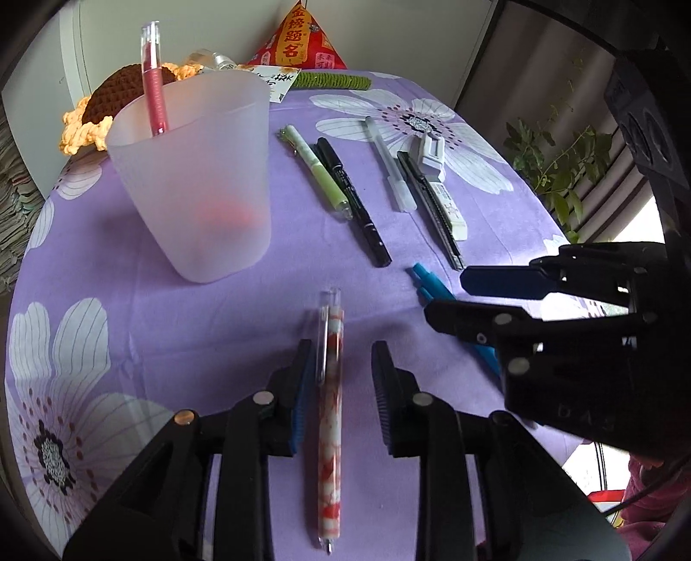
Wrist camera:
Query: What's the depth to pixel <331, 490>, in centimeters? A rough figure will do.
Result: 9
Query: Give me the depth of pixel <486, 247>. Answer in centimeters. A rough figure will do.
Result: 19
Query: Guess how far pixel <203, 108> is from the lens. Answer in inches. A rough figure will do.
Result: 4
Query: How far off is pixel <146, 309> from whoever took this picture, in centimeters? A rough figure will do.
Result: 12
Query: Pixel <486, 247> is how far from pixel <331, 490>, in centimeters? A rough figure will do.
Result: 20
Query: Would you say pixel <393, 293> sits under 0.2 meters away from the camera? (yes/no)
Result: Yes.
